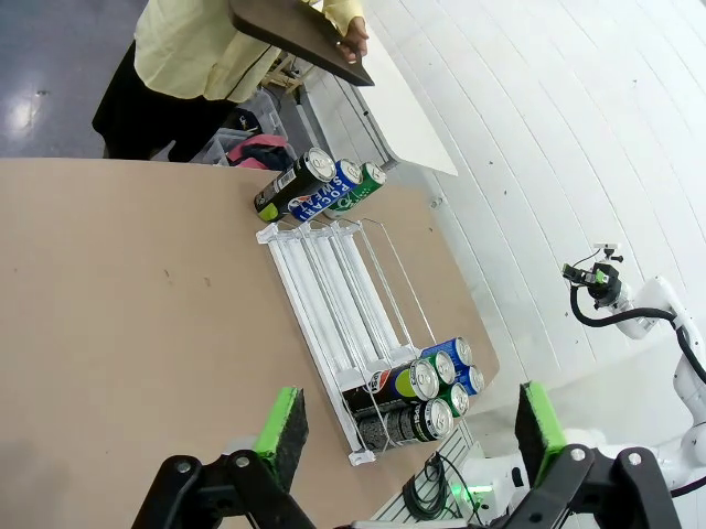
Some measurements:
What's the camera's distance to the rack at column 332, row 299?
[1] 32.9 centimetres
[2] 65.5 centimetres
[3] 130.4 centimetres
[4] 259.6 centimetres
2
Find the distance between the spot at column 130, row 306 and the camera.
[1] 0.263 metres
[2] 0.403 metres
2
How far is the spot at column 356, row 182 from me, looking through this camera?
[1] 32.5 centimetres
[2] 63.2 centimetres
2
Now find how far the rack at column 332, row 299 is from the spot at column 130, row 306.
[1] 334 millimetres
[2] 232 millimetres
1
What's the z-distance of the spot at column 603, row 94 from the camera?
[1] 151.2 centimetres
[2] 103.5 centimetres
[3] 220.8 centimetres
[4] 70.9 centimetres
1
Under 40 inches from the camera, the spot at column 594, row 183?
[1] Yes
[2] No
2
